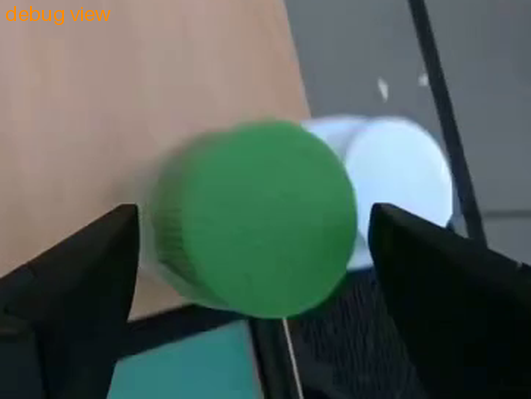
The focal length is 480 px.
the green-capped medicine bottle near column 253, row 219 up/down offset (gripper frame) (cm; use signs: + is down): -0.3
